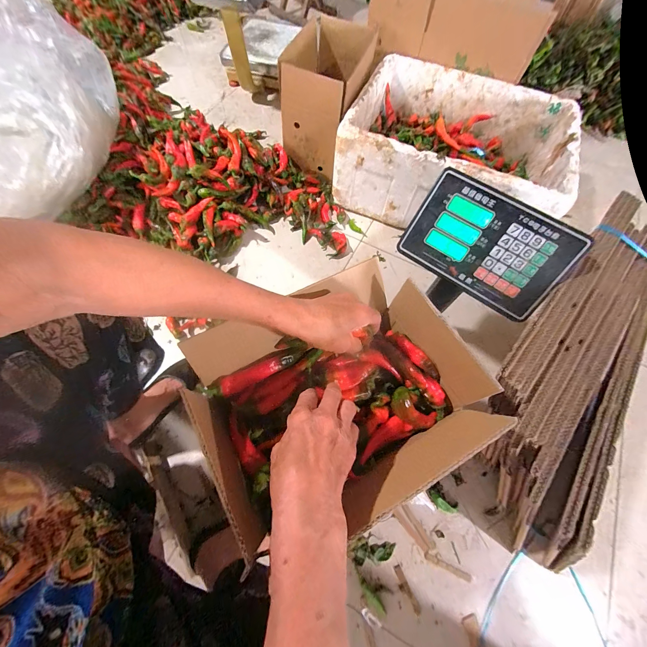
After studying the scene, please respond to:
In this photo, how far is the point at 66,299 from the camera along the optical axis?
217 mm

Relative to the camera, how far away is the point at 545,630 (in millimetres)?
483

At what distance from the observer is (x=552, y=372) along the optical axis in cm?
36.8

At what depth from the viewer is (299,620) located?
17.7cm

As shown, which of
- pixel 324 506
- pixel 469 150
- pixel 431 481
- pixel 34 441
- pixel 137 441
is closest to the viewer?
pixel 324 506

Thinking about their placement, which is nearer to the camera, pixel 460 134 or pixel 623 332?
pixel 623 332

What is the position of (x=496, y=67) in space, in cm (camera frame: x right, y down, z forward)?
(48.9, -72.2, 78.7)

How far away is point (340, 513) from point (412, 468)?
108 mm

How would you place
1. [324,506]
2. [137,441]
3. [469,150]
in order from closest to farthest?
[324,506]
[137,441]
[469,150]

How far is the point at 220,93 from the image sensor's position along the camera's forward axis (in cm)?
122.6

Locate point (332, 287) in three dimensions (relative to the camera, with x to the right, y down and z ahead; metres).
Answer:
(0.013, -0.049, 0.378)

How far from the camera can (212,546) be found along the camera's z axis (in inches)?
19.08

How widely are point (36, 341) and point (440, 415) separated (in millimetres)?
480

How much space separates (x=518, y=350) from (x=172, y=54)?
191.1cm

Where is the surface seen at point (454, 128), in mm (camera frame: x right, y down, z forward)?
(418, -621, 887)

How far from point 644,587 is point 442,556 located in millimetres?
365

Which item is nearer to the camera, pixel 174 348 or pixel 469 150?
pixel 174 348

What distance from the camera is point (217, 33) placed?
1360mm

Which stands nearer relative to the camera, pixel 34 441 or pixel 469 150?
pixel 34 441

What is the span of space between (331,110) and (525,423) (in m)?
0.850

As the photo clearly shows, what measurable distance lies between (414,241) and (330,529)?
42.4cm

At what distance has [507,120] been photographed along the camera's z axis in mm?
845

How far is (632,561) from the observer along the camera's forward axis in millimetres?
528
